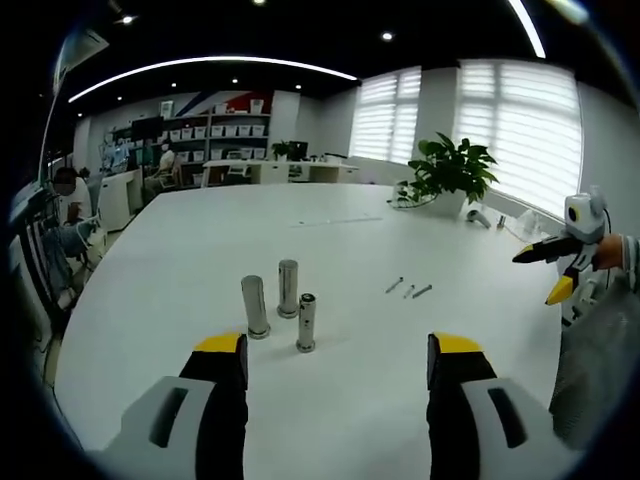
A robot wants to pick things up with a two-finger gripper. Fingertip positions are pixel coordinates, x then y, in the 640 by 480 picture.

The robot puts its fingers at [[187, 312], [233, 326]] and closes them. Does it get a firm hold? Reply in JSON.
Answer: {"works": false, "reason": "misses"}

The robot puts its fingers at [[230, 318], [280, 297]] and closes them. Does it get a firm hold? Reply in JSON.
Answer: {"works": true}

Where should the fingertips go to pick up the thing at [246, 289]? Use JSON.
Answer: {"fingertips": [[234, 309], [276, 305]]}

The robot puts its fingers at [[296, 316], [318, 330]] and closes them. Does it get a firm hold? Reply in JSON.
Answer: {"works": true}

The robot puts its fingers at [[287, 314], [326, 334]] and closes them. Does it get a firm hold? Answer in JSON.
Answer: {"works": true}

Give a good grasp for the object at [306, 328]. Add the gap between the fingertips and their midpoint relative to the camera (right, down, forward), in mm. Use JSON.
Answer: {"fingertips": [[293, 334], [319, 314]], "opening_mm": 35, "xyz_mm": [-23, 71, 177]}

